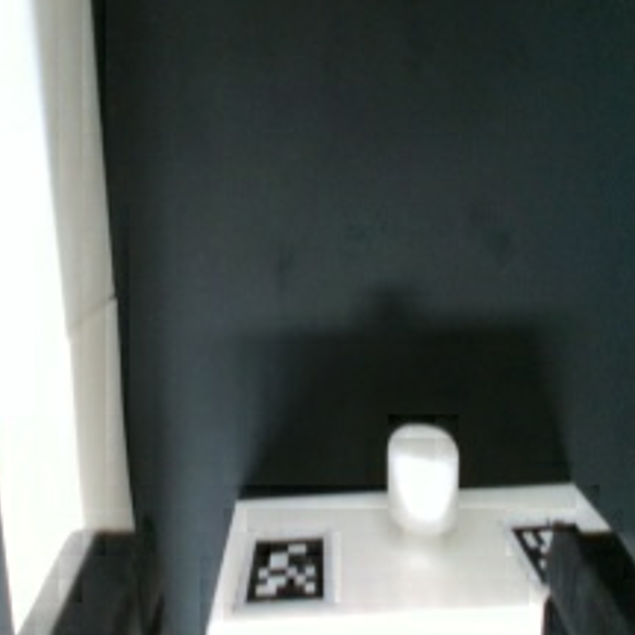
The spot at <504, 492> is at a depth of 15.2 cm.
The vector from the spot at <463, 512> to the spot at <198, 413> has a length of 8.5 cm.
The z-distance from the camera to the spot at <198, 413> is 15.0 cm.
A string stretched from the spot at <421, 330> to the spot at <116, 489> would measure 9.9 cm.
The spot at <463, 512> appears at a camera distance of 14.3 cm.
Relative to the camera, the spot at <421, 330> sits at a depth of 14.8 cm.
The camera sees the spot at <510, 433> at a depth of 15.3 cm.
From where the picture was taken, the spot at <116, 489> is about 14.4 cm away.
